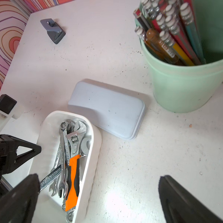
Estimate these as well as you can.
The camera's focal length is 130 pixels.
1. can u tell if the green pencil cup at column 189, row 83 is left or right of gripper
right
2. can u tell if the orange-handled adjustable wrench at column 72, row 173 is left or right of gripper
left
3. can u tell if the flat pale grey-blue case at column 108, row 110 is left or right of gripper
right
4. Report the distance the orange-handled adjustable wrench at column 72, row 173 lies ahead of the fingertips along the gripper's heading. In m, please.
0.136 m
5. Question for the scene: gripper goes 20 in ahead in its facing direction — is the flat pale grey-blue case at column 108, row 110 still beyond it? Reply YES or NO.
NO
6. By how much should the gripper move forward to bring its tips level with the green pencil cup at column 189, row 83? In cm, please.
7.9 cm
